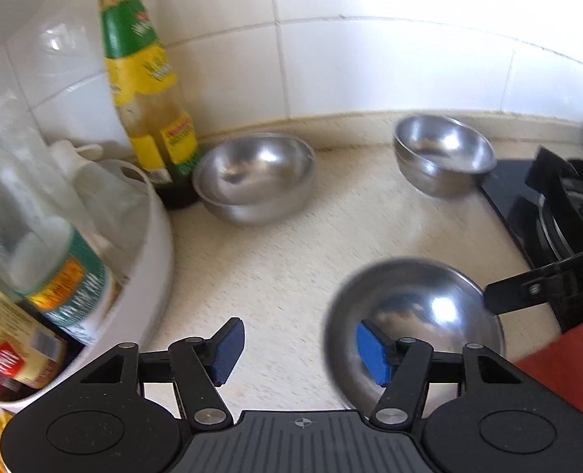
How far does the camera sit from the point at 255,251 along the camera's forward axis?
284mm

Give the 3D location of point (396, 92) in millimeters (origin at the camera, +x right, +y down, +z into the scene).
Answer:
(128, -181, 332)

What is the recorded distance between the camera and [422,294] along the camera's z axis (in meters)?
0.165

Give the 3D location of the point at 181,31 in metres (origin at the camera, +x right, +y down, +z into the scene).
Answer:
(-0.116, -0.215, 0.248)

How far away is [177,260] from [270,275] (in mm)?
94

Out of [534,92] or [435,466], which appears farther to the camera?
[534,92]

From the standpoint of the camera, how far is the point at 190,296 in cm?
25.6

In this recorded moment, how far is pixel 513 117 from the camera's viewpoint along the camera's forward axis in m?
0.351

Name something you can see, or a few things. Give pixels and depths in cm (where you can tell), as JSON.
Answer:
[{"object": "white round rack", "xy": [156, 240], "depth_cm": 23.5}, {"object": "black gas stove", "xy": [571, 207]}]

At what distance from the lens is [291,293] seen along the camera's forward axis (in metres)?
0.255

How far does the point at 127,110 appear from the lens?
0.226 meters

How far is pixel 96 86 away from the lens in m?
0.267

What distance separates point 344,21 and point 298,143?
150 mm

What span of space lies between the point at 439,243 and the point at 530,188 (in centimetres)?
17.1

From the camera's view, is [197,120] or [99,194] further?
[197,120]

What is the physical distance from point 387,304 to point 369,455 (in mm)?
129

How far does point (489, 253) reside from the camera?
0.245 metres

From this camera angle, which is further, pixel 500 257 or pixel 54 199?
pixel 500 257
